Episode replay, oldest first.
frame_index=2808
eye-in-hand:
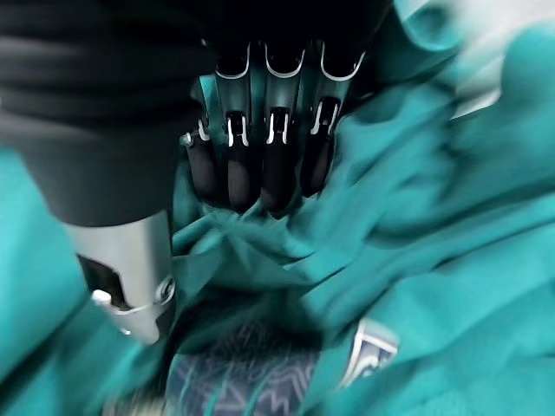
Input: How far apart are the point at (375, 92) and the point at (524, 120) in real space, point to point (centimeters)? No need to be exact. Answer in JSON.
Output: {"value_cm": 5}
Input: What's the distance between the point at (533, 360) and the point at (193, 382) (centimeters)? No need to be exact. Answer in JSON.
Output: {"value_cm": 11}
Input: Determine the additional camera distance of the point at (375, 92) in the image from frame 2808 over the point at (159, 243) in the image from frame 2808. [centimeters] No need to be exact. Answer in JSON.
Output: {"value_cm": 3}
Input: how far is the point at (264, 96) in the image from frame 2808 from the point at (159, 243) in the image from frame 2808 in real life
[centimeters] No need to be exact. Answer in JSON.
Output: {"value_cm": 7}
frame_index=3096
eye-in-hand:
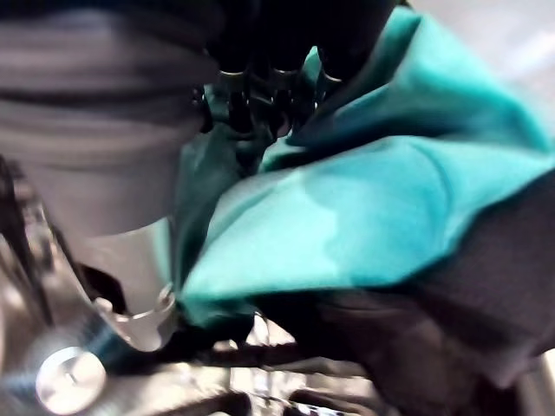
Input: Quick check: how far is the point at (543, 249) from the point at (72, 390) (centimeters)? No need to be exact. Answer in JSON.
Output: {"value_cm": 16}
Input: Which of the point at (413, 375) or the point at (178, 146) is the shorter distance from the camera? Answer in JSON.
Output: {"value": "point at (178, 146)"}
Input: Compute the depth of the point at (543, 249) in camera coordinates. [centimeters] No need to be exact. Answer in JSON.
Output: {"value_cm": 8}
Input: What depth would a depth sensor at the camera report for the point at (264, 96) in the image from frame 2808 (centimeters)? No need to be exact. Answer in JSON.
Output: {"value_cm": 11}
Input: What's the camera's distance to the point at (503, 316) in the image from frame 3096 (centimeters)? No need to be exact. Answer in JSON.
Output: {"value_cm": 8}
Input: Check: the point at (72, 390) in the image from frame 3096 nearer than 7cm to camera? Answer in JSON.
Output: {"value": false}
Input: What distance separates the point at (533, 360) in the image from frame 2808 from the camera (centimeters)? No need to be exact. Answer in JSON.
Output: {"value_cm": 8}
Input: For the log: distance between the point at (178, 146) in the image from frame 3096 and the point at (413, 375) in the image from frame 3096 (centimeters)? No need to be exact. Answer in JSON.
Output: {"value_cm": 11}
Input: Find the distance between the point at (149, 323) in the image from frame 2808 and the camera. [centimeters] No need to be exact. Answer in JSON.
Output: {"value_cm": 8}
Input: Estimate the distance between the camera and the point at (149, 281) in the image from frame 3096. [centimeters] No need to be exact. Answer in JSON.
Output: {"value_cm": 9}
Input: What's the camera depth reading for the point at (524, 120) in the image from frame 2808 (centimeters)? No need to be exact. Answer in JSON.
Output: {"value_cm": 9}
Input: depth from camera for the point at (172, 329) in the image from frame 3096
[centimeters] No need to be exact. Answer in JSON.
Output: {"value_cm": 10}
